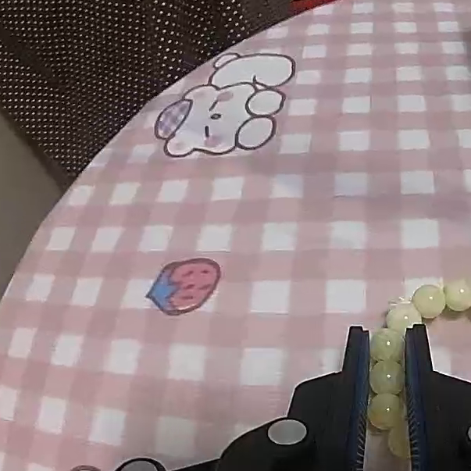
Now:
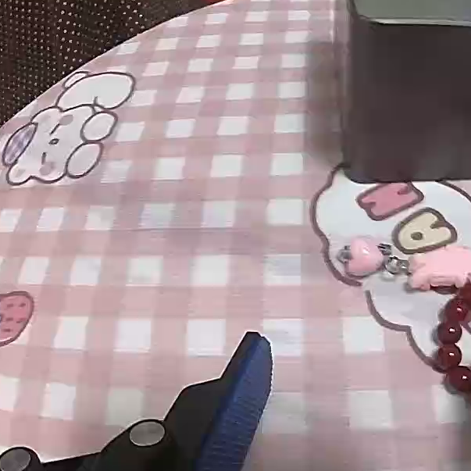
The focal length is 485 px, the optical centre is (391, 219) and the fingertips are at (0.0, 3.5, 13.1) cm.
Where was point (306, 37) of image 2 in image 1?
[457, 26]
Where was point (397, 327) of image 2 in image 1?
out of view
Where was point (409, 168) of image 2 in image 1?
out of view
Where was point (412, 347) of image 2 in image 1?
out of view
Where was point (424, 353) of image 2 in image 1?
out of view
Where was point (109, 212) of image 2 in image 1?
[297, 181]
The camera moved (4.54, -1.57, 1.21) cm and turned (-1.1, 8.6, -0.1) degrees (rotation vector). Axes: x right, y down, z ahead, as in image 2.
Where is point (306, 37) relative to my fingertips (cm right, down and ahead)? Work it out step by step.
Same point in image 1: (457, 26)
Lens distortion: too large to triangulate
Estimated depth ≈ 24.8 cm
Right of the camera ≈ -4.6 cm
Down from the camera ≈ -9.9 cm
From the fingertips = (right, down, depth) - fingertips = (-4.6, -9.9, 24.8) - (0.0, 3.5, 13.1) = (-4.6, -13.4, 11.7) cm
Between the fingers? no
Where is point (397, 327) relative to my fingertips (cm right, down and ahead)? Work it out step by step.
Same point in image 1: out of view, so can't triangulate
Estimated depth ≈ 14.9 cm
Right of the camera = (x - centre x) × depth / focal length = (397 - 391) × 14.9 / 485 = 0.2 cm
Down from the camera = (y - centre y) × depth / focal length = (327 - 219) × 14.9 / 485 = 3.3 cm
From the fingertips = (right, down, depth) - fingertips = (0.2, 3.3, 14.9) - (0.0, 3.5, 13.1) = (0.2, -0.2, 1.8) cm
Between the fingers? no
